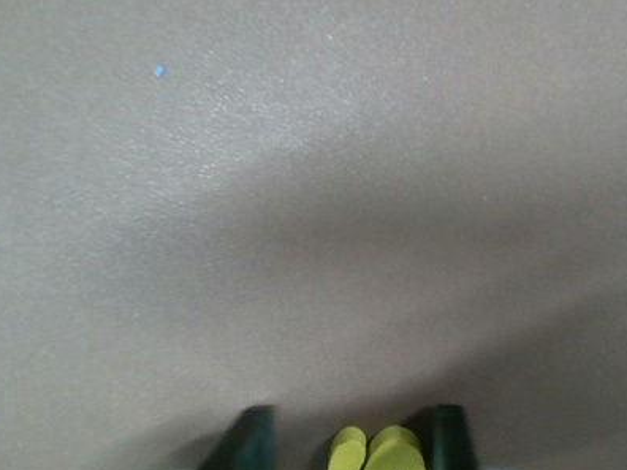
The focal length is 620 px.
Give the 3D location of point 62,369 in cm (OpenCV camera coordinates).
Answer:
(-6.1, 3.3, 16.0)

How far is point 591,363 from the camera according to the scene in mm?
151

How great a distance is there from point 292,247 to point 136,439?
61 mm

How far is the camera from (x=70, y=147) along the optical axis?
15.6cm

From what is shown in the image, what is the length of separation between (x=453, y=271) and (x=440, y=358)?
0.073ft

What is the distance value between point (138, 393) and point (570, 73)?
134mm

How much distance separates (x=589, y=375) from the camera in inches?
5.96

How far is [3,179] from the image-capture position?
0.158m

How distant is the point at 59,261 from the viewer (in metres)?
0.158

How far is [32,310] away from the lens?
0.524ft

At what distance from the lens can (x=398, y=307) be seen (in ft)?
0.503

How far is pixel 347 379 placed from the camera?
156 mm

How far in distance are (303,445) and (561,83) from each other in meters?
0.112

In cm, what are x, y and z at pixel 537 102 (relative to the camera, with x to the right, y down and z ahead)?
(5.6, -3.3, 14.7)

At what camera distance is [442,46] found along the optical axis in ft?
0.484

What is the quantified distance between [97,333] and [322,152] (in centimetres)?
7.1

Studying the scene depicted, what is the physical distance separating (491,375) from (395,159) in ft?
0.198

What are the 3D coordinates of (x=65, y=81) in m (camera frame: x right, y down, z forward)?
(-0.059, -0.037, 0.155)
